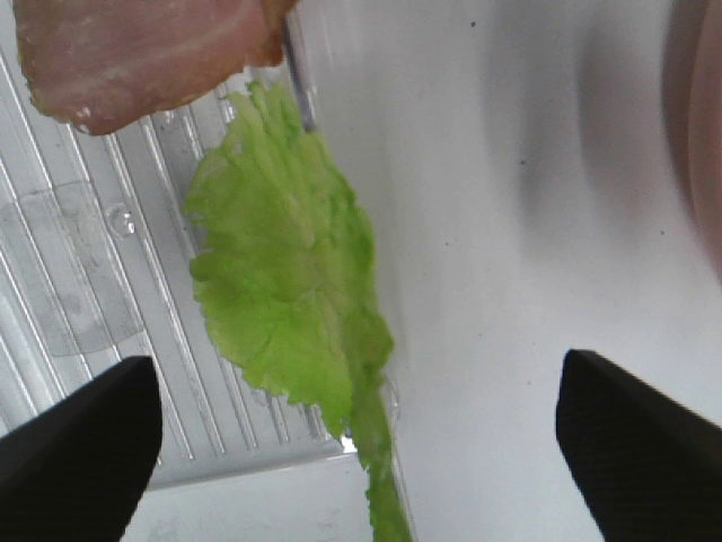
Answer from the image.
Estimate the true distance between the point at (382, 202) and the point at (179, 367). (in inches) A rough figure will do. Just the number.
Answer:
3
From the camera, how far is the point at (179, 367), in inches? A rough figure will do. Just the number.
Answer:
7
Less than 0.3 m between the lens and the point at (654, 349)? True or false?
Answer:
true
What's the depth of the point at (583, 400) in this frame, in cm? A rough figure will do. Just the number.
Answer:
11
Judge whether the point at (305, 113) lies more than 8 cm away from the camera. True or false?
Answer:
true
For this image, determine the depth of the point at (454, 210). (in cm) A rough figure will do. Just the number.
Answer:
16
